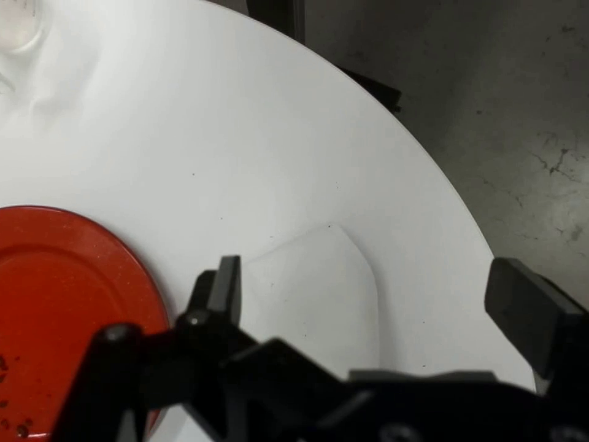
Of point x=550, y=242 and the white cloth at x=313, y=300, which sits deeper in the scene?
Point x=550, y=242.
